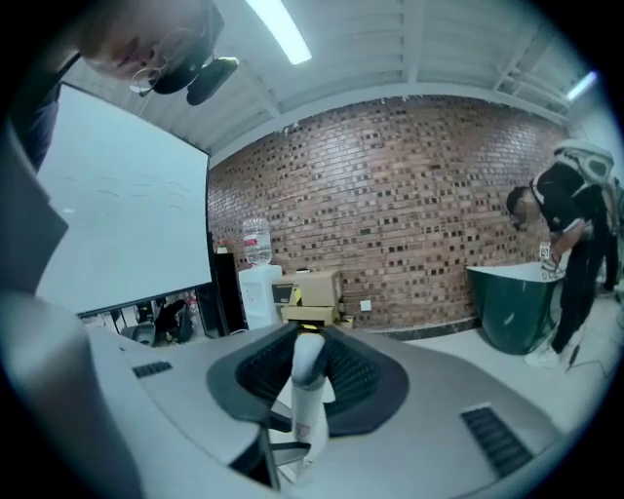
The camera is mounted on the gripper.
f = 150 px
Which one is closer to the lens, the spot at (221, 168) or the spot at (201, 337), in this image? The spot at (201, 337)
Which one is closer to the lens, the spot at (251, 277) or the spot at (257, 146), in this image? The spot at (251, 277)
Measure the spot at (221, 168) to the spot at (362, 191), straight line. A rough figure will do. 2.1 metres
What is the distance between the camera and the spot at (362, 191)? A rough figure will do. 1.2 metres
